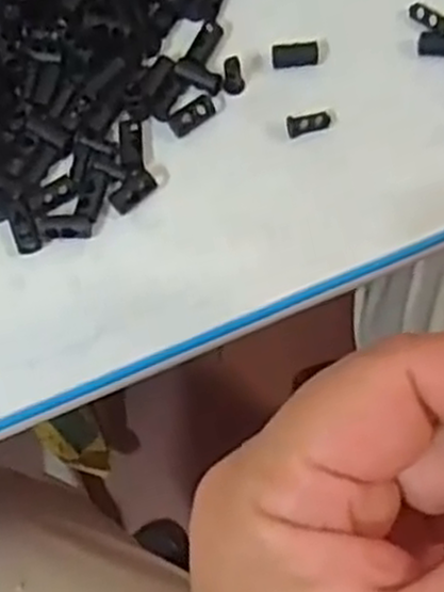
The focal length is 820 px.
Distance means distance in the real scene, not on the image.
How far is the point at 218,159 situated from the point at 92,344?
0.086 metres

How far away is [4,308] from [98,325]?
35 millimetres

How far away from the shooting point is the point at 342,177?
311 mm

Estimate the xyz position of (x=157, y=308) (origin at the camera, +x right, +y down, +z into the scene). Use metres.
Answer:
(-0.024, 0.005, 0.303)

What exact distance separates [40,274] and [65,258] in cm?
1.1

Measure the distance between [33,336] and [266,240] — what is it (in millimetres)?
93

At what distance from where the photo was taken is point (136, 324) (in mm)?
302

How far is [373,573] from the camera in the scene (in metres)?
0.138

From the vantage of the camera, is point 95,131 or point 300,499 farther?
point 95,131

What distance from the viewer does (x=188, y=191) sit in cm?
31.5

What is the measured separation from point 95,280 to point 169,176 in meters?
0.049

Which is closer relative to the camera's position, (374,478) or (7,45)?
(374,478)

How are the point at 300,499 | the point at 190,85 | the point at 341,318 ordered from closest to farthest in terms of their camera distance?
the point at 300,499
the point at 341,318
the point at 190,85

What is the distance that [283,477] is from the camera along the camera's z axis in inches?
5.56

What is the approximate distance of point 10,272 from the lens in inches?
12.12

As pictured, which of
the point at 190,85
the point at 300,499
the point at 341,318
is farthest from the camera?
the point at 190,85

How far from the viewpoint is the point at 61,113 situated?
322mm

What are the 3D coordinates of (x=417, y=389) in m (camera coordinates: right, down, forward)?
(0.034, 0.016, 0.139)

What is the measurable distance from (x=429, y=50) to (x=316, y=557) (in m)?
0.244

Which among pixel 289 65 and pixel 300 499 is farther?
pixel 289 65

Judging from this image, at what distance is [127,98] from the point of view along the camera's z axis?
0.315 meters

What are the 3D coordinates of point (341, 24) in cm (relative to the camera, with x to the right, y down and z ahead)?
(4.8, -10.9, 33.6)

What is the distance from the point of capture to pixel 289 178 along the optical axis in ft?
1.033
